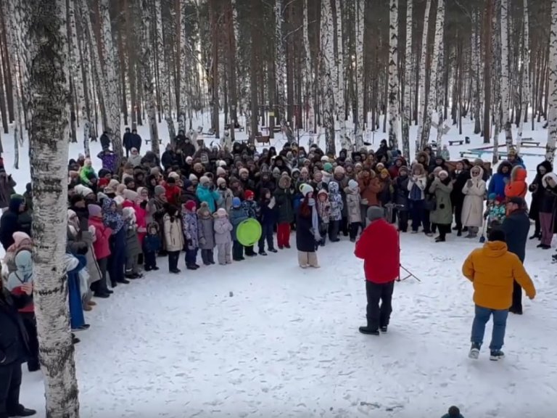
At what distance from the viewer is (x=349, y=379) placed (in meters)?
5.62

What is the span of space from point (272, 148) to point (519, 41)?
26.0m

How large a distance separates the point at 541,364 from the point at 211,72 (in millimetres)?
22725

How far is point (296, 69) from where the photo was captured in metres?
35.9

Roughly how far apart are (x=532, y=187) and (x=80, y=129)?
2995 centimetres

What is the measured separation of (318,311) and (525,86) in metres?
30.3

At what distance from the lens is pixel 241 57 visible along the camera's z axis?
32.8 metres

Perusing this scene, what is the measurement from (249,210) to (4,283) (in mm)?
4840

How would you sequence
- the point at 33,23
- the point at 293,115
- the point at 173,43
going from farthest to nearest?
the point at 293,115
the point at 173,43
the point at 33,23

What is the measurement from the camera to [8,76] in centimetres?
2792

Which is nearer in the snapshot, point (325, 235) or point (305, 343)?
point (305, 343)

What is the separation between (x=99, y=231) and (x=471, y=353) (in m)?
5.45

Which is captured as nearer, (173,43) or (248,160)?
(248,160)

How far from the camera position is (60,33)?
3.97m

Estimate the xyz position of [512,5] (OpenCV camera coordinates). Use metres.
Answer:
(12.47, -10.84, 27.09)

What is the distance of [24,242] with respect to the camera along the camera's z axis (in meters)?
5.93

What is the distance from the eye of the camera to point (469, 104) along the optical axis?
44114mm

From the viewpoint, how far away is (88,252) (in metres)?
7.37

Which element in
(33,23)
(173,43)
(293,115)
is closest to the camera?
(33,23)

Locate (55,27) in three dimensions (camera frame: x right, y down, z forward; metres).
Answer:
(-1.74, -1.42, 3.93)

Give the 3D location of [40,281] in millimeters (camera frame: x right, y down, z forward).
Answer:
(-1976, 606, 4194)

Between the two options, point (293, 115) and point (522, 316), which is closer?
point (522, 316)

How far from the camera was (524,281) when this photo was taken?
5.52 meters
